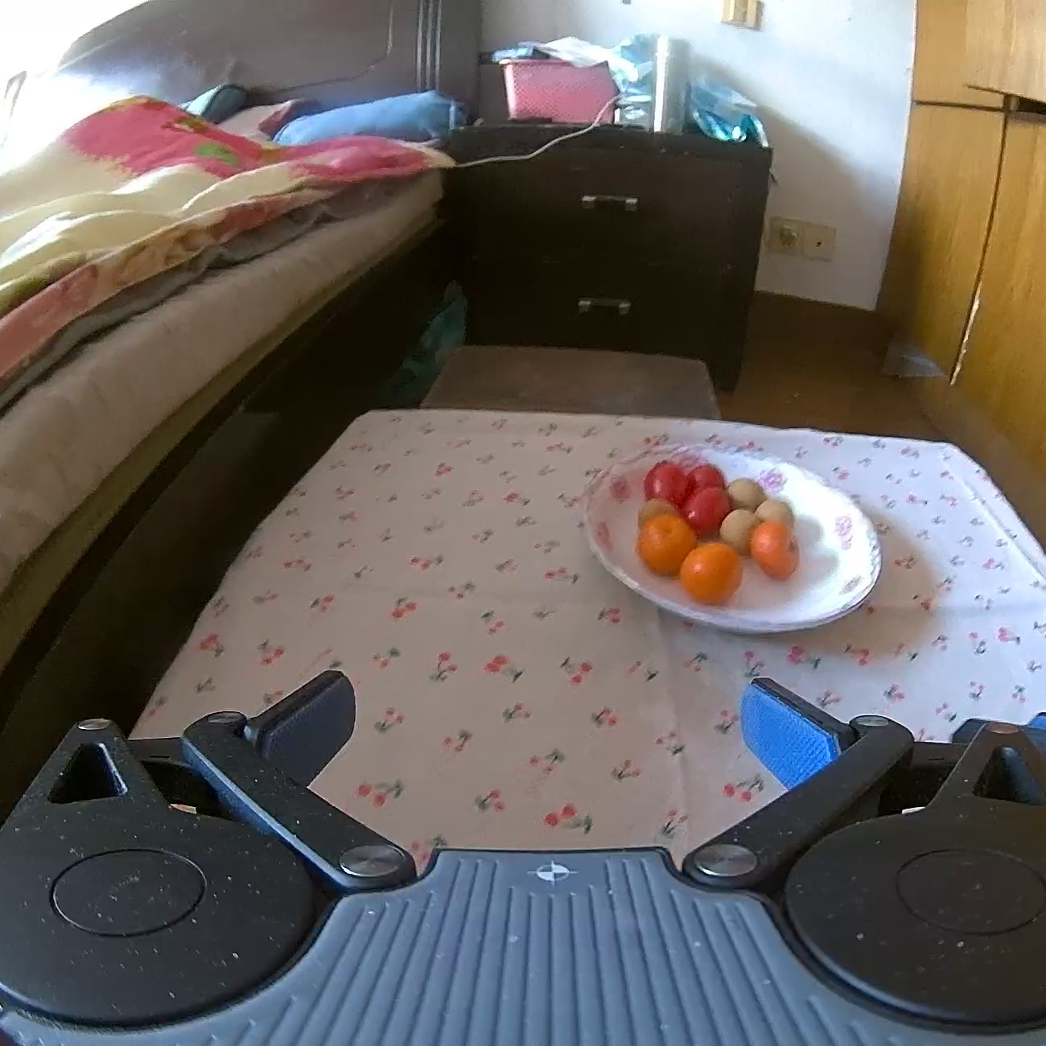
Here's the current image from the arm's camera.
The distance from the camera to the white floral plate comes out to 13.2 inches.
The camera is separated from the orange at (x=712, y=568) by 12.1 inches.
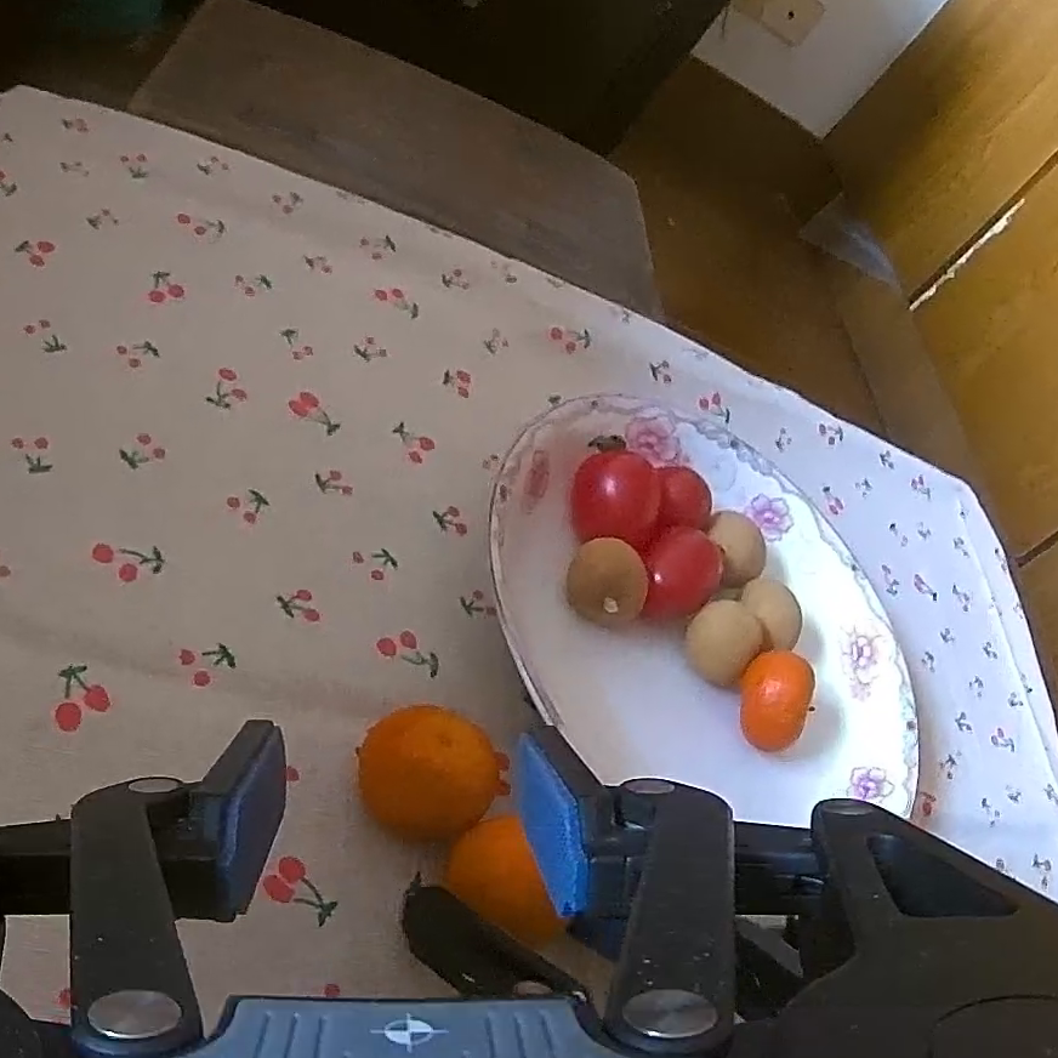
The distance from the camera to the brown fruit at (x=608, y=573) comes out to 10.5 inches.
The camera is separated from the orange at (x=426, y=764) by 8.2 inches.
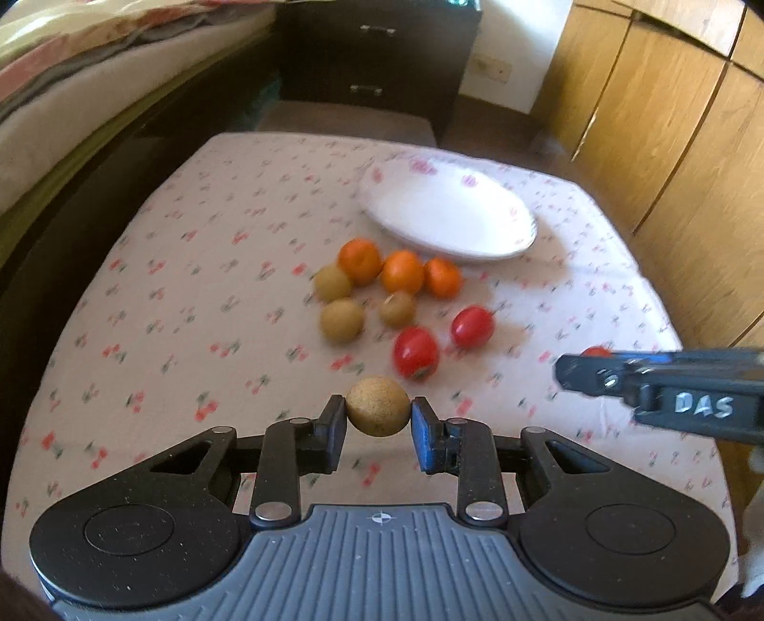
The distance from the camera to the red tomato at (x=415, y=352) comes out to 8.3 inches.
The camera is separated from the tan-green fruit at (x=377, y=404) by 5.6 inches.
